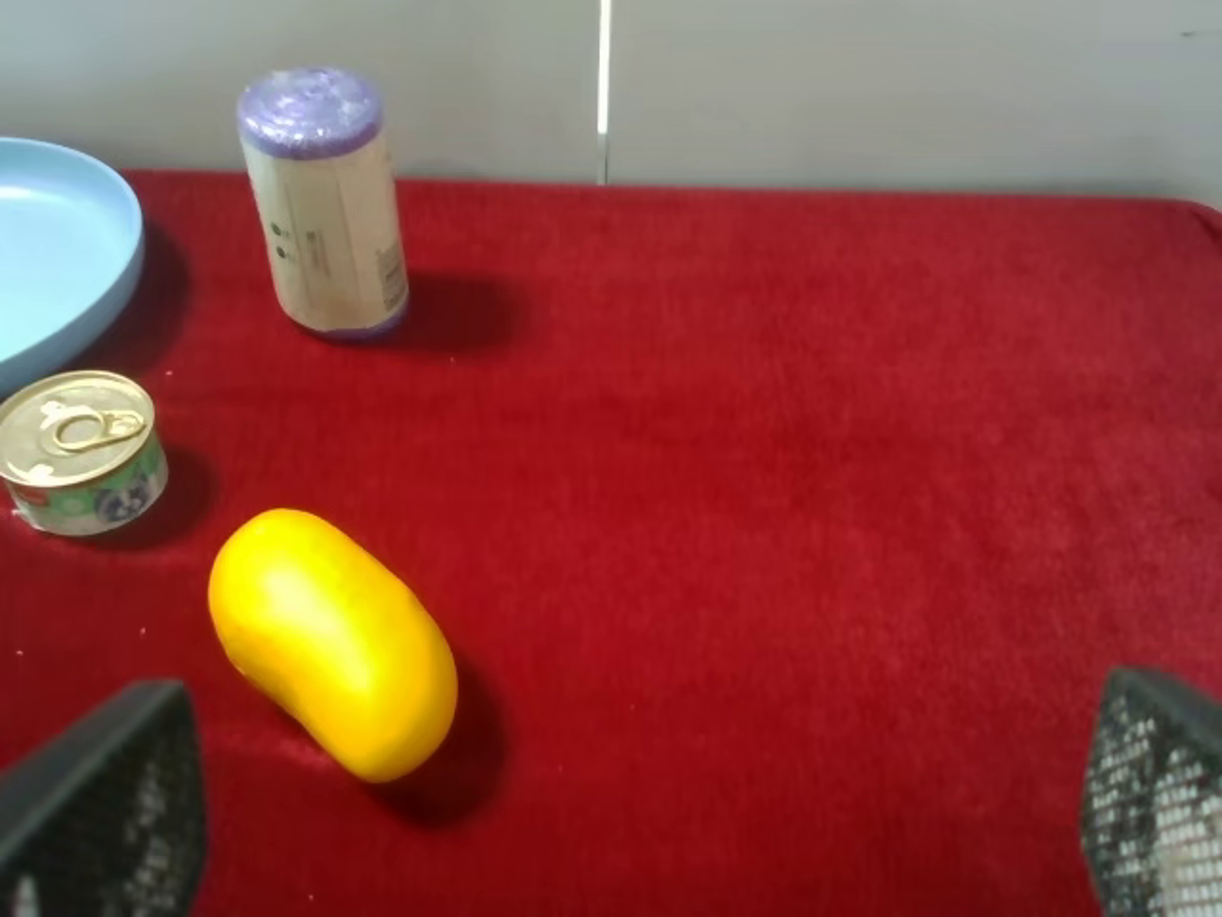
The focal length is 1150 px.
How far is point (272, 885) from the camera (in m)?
0.38
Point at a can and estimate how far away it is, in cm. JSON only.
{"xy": [83, 459], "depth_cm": 46.3}
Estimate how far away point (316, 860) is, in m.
0.39
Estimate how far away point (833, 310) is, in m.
0.60
